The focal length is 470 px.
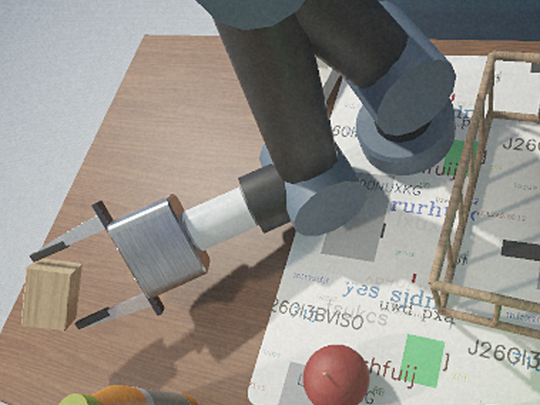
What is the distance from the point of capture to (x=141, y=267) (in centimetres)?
48.1

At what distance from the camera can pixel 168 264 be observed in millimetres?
482

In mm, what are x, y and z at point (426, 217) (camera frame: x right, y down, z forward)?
(166, 15, 486)

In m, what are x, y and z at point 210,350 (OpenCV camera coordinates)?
(-0.065, 0.160, 0.518)

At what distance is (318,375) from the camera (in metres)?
0.402

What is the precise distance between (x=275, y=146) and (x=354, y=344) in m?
0.208

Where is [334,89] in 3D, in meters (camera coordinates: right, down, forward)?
(0.082, -0.143, 0.610)

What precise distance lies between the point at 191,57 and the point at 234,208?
1.122 ft

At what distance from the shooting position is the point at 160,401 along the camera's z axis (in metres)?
0.441

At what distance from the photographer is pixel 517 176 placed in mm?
466

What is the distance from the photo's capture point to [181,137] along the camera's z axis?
2.212 feet

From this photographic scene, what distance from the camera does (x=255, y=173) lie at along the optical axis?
489 millimetres

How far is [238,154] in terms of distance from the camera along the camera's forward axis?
2.045ft

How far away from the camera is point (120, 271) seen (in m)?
0.614
